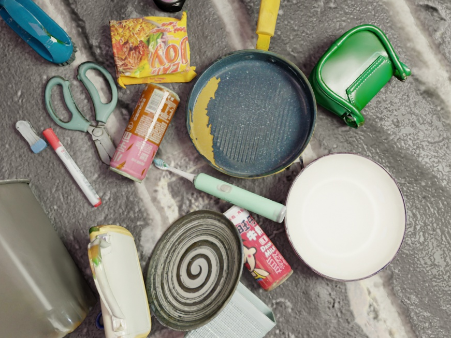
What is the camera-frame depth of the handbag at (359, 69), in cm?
72.6
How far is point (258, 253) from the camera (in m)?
0.692
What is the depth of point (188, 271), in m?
0.676
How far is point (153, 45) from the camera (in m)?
0.723
